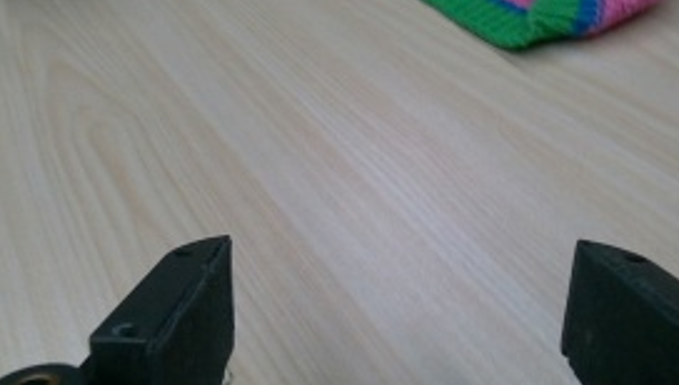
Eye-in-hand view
Operator: i need the depth for point 13,293
Answer in centimeters.
Robot: 16.4
Operator: Which would the camera see as farther away: point 567,321 or point 592,83?
Robot: point 592,83
Operator: Let me know the depth of point 265,58. Answer in centimeters.
Robot: 22.4
Operator: Point 86,308 is how far from the camera, in centimeters?
Robot: 15.7
